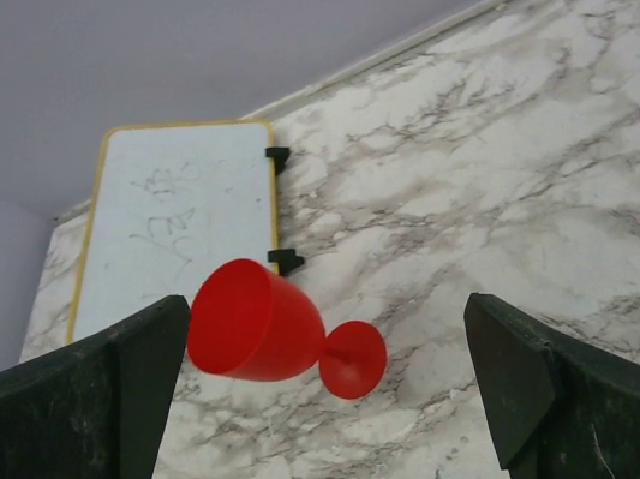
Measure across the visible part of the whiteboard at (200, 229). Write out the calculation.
Actual span ≈ 20.8 cm
Opposite edges: (87, 234), (274, 226)
Span in pixels = √((274 − 87)² + (234 − 226)²) = 187 px
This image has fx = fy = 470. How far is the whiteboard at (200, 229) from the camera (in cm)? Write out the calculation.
Distance from the camera = focal length × actual span ÷ span in pixels = 470 × 20.8 ÷ 187 = 52.3 cm
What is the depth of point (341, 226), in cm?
52.3
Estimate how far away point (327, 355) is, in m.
0.47
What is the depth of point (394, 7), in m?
0.55
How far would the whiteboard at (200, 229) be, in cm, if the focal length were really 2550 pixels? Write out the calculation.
Distance from the camera = focal length × actual span ÷ span in pixels = 2550 × 20.8 ÷ 187 = 283.6 cm
